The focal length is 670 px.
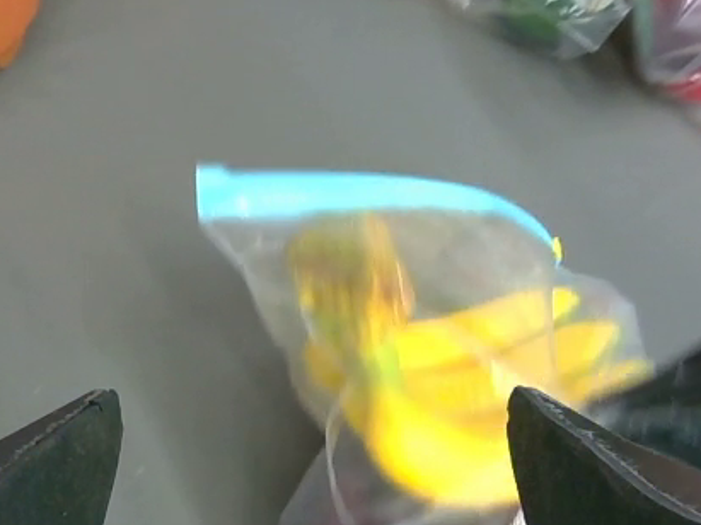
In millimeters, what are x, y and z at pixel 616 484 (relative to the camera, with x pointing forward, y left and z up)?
(95, -38, -32)

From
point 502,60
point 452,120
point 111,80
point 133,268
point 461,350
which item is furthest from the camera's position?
point 502,60

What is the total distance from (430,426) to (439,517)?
0.036 m

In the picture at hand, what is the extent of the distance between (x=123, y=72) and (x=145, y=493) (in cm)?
23.7

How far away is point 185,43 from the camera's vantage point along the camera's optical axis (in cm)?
40.9

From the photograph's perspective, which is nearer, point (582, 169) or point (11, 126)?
point (11, 126)

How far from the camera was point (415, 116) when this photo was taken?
0.454 meters

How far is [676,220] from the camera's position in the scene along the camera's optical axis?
0.507 m

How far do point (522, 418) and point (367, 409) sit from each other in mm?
120

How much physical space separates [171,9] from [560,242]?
291 mm

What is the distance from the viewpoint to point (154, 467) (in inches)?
12.20

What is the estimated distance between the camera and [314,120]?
423 mm

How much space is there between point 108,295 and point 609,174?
0.361 meters

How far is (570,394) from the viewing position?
0.273 meters

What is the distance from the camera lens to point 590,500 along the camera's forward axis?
10.4 centimetres

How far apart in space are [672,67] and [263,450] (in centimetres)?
35.1

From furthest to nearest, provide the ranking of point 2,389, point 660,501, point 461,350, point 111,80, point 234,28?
point 234,28, point 111,80, point 2,389, point 461,350, point 660,501

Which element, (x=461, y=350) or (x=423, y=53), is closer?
(x=461, y=350)

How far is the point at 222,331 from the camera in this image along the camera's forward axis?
0.349 meters

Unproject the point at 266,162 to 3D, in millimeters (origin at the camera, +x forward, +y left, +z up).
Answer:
(399, 50, 58)

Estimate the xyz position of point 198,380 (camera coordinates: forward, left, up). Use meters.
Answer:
(0.334, 0.078, -0.061)

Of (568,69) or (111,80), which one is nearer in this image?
(111,80)

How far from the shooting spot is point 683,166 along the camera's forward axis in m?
0.533
